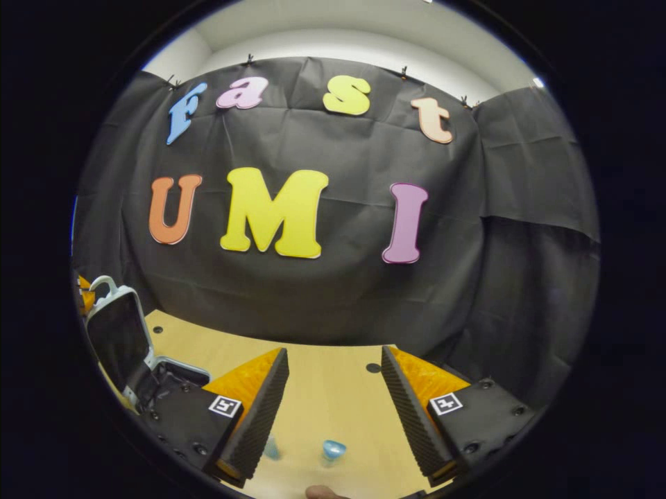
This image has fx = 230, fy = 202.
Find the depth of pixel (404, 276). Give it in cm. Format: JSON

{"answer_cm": 83.9}

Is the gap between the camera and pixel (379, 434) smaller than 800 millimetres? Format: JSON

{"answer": true}

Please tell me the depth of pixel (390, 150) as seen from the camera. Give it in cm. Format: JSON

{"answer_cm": 77.3}

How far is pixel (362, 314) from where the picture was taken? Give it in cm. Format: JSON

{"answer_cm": 82.7}

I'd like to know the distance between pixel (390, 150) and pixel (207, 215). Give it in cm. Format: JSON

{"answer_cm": 71.5}

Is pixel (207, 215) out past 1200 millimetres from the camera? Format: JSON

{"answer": false}

